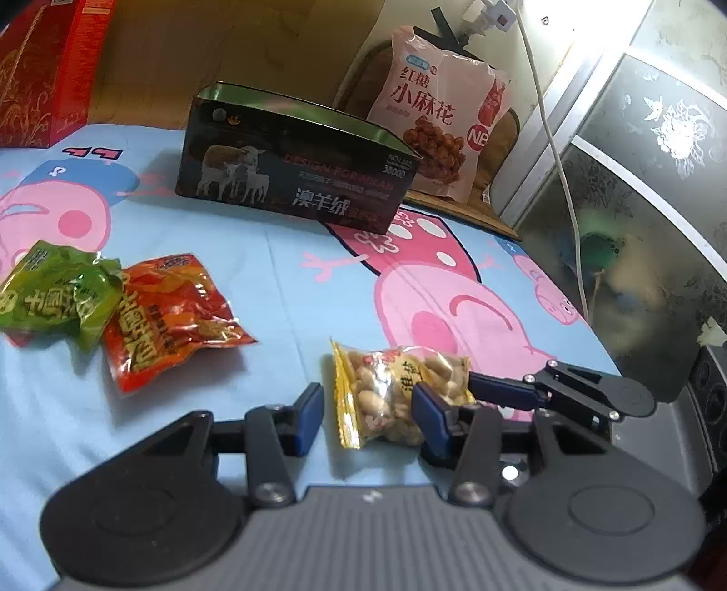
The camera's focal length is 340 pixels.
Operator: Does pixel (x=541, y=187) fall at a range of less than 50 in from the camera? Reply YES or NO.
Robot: YES
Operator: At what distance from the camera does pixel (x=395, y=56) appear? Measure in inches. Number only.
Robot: 14.6
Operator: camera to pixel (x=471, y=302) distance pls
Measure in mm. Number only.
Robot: 299
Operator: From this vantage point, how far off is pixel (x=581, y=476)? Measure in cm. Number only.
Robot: 5.7
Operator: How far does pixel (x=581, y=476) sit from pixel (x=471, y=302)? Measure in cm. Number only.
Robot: 25.1
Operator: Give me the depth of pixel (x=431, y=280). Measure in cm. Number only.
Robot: 29.4
